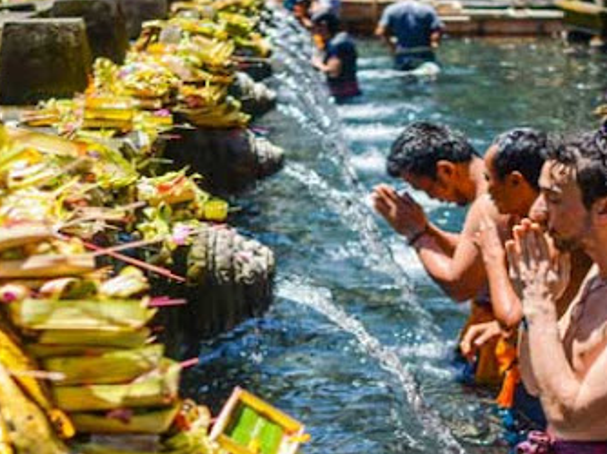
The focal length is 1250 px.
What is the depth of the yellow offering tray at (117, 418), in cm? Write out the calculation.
Edges: (70, 419), (181, 407)
Real span ≈ 26.0 cm
Apparent span = √((181 − 70)² + (419 − 407)²) = 112 px
Distance = focal length × real span ÷ apparent span = 1250 × 26.0 ÷ 112 = 290.2 cm
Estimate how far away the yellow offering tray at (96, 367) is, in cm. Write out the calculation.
Edges: (45, 371), (169, 359)
Real span ≈ 28.6 cm
Apparent span = √((169 − 45)² + (371 − 359)²) = 125 px
Distance = focal length × real span ÷ apparent span = 1250 × 28.6 ÷ 125 = 286.0 cm
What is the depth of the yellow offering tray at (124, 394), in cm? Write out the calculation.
Edges: (58, 406), (180, 378)
Real span ≈ 29.0 cm
Apparent span = √((180 − 58)² + (406 − 378)²) = 125 px
Distance = focal length × real span ÷ apparent span = 1250 × 29.0 ÷ 125 = 290.0 cm
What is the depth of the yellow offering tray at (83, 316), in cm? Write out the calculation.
Edges: (14, 313), (154, 313)
Real span ≈ 31.9 cm
Apparent span = 154 − 14 = 140 px
Distance = focal length × real span ÷ apparent span = 1250 × 31.9 ÷ 140 = 284.8 cm
